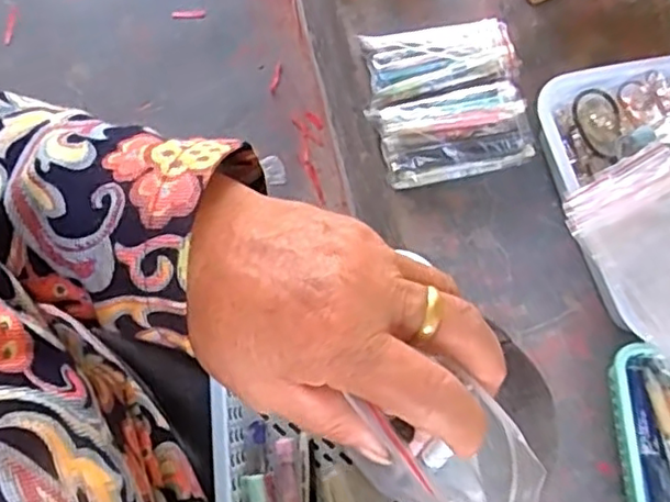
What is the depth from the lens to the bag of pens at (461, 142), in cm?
72.3
